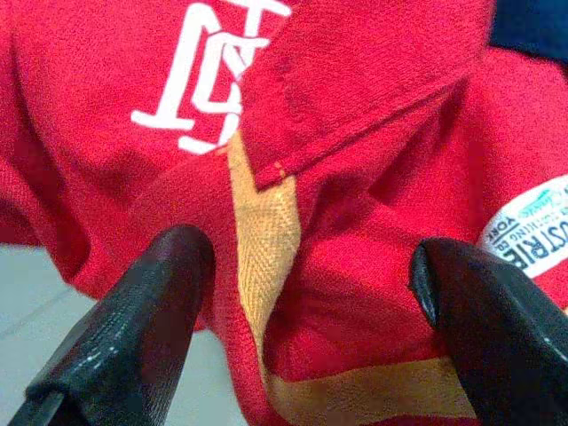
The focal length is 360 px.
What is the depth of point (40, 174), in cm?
12.4
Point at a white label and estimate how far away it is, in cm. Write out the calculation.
Position in the image: (525, 234)
Opposite edges: (515, 197), (553, 265)
Size in pixels = sqrt((553 - 515)**2 + (265 - 197)**2) = 78 px
Physical size ~ 2.0 cm
Distance = focal length * physical size / size in pixels = 360 * 2.0 / 78 = 9.2 cm
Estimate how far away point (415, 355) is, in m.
0.095
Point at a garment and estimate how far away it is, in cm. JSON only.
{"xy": [393, 132], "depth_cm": 8.5}
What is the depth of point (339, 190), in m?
0.090
